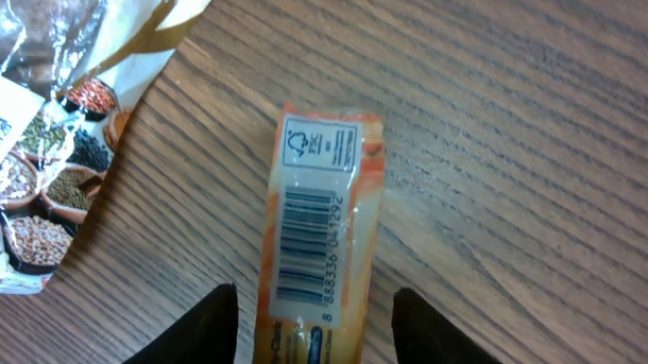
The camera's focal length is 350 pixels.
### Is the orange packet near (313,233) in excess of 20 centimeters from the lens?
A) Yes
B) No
B

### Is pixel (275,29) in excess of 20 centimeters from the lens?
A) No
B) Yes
A

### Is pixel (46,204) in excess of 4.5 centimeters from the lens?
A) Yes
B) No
A

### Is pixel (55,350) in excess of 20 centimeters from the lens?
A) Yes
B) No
B

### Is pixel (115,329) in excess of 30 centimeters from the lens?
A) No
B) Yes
A

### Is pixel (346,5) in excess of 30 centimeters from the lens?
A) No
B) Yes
A

